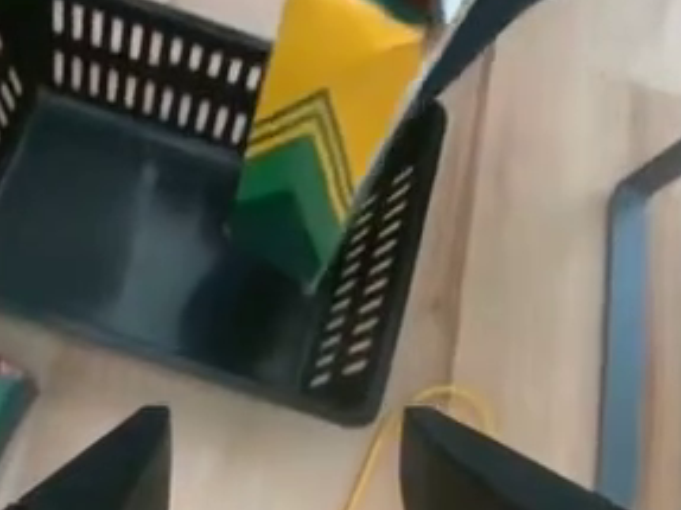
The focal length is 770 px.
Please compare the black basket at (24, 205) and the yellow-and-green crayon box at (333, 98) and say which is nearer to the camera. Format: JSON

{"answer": "yellow-and-green crayon box"}

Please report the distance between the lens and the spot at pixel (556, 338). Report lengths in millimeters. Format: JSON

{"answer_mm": 304}

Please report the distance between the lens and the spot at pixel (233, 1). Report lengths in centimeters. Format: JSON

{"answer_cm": 32.1}

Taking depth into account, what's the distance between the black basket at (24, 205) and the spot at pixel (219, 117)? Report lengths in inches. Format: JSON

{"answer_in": 3.0}

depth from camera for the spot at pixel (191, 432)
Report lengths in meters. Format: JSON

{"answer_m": 0.251}

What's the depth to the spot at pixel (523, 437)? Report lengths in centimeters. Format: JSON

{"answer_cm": 28.5}

